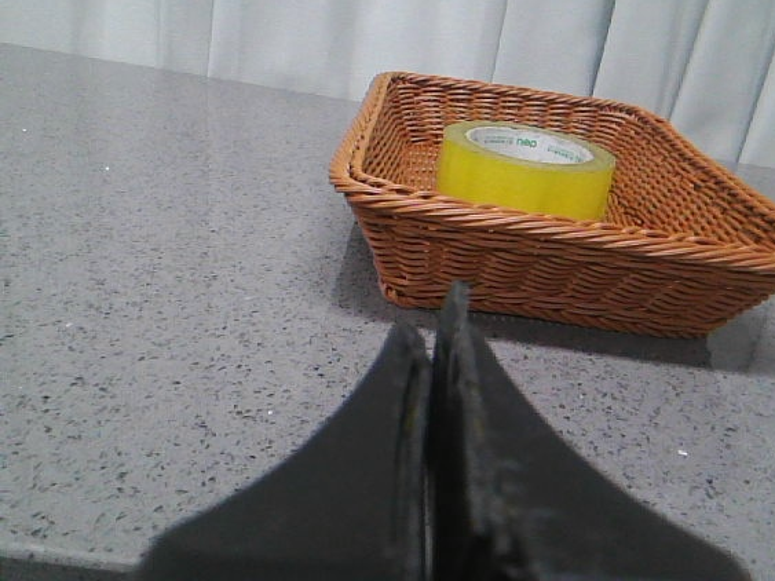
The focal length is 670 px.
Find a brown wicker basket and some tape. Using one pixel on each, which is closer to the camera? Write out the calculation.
Brown wicker basket: at (690, 249), depth ≈ 29.4 cm
Tape: at (518, 167), depth ≈ 38.3 cm
Depths: 29.4 < 38.3
Closer: brown wicker basket
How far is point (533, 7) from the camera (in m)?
0.732
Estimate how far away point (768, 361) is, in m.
0.349
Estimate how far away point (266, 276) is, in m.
0.348
